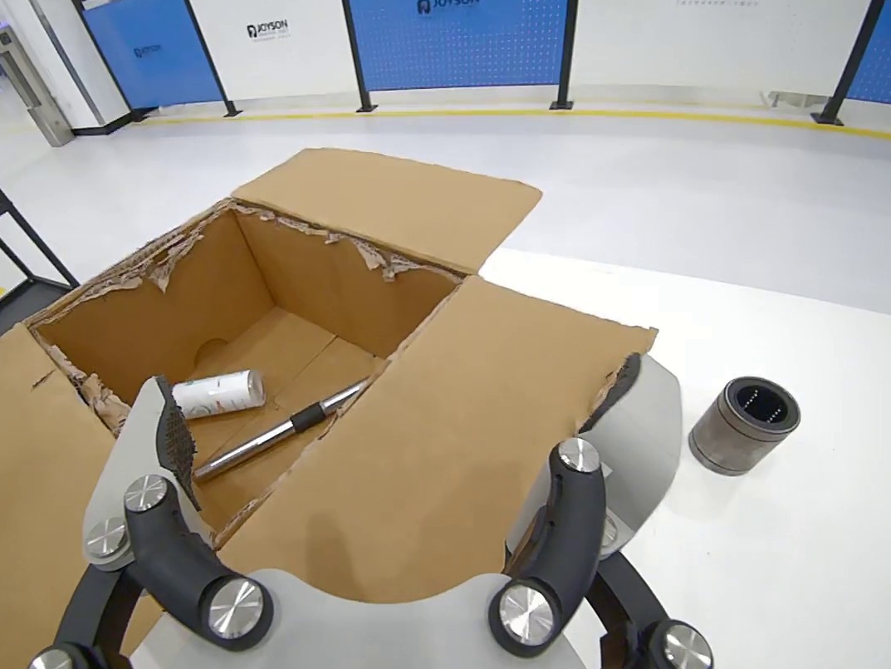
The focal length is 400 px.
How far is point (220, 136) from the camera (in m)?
3.041
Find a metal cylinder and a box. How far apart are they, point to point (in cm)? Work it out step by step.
Metal cylinder: pixel (753, 415), depth ≈ 29.5 cm
Box: pixel (336, 268), depth ≈ 39.5 cm
Gap across the image ≈ 36.4 cm
Depth gap = 39.5 − 29.5 = 10.0 cm
Distance = √(gap across the image² + depth gap²) = √(36.4² + 10.0²) = 37.7 cm
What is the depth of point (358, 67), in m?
2.725
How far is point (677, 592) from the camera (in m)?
0.277
